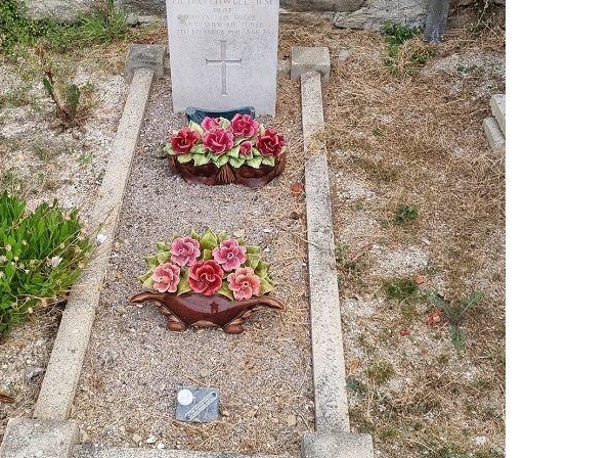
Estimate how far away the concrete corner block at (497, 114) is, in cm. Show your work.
Opposite edges: (504, 94), (504, 135)
Actual size: about 25.4 cm
Size in the image = 135 - 94 = 41 px
Focal length: about 730 px
Distance = focal length * actual size / size in the image = 730 * 25.4 / 41 = 452.2 cm
